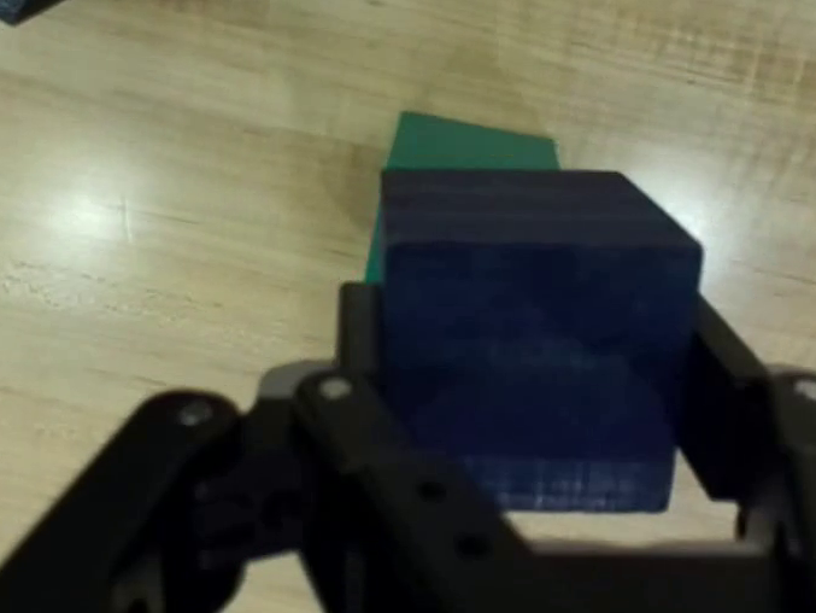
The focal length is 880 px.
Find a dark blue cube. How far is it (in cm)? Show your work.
Pixel: (544, 267)
Endpoints: (383, 340), (688, 340)
Size in pixels = 688 - 383 = 305 px
Actual size ≈ 4.9 cm
Depth = focal length * actual size / size in pixels = 880 * 4.9 / 305 = 14.1 cm
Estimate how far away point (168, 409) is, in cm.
11.4
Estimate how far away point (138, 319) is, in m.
0.289
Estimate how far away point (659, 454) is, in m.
0.147
